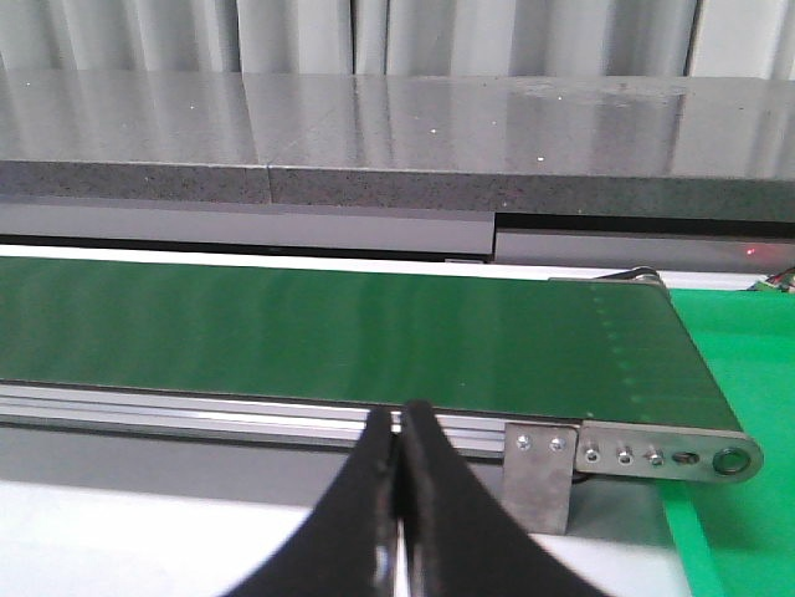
Q: how much do we shift the wrist sideways to center the fingers on the metal bracket
Use m. Leave out the unit. Positive means right.
A: +0.067
Q: Along the line the hand is pointing, how far ahead of the fingertips does the metal bracket lie? Use m. Leave out the unit.
A: 0.154
